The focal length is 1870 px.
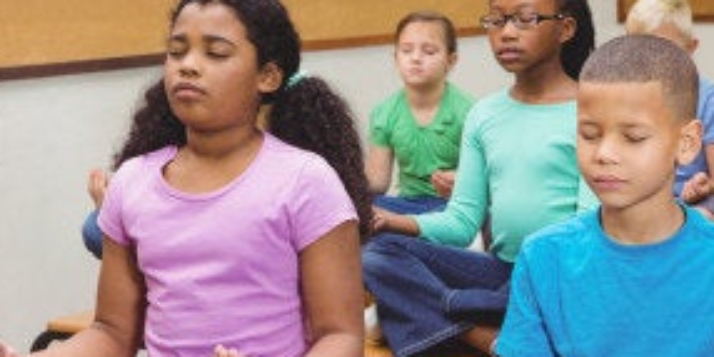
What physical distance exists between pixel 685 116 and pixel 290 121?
2.17ft

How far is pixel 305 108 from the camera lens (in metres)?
2.71

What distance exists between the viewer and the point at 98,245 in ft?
12.9

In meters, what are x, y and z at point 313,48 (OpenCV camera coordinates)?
(-0.12, -0.36, 5.23)

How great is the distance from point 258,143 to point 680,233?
685 millimetres

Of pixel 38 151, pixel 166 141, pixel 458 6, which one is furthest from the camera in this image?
pixel 458 6

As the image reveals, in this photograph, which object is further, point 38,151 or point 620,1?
point 620,1

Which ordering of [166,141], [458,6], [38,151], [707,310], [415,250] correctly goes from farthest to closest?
1. [458,6]
2. [38,151]
3. [415,250]
4. [166,141]
5. [707,310]

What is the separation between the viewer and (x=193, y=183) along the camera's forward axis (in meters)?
2.63

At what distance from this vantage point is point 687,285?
217 cm

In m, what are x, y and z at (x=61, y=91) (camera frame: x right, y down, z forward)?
(-0.71, -0.21, 4.46)

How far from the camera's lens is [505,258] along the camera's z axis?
3.60 m

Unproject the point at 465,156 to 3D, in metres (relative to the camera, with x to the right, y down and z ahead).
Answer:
(0.21, -0.04, 3.66)

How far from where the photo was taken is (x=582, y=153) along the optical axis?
226 cm

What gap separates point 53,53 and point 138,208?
73.1 inches

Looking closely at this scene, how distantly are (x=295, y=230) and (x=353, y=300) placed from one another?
0.40 ft

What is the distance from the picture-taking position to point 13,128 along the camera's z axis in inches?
171

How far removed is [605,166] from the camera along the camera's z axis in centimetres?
221

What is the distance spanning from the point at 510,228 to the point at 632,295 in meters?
1.36

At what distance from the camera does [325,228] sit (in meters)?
2.53

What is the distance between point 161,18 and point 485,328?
65.1 inches

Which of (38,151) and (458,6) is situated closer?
(38,151)
